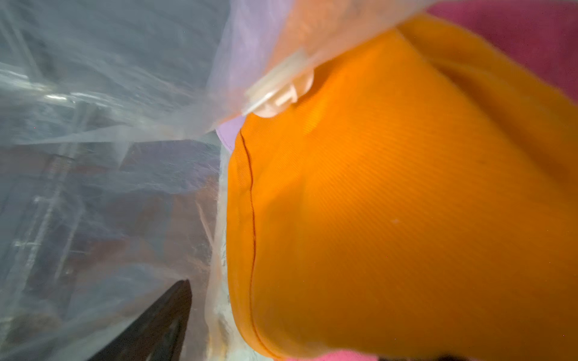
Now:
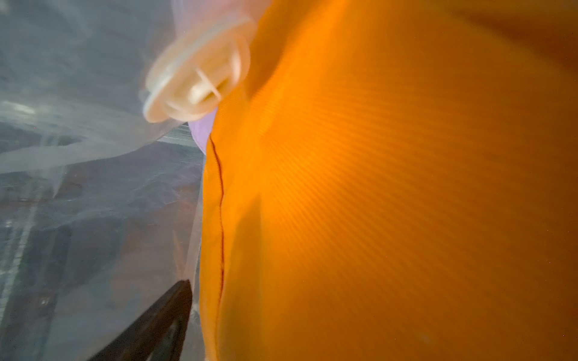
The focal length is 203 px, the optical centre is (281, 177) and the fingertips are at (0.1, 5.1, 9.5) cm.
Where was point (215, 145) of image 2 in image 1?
[245, 140]
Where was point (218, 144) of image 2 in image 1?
[248, 139]
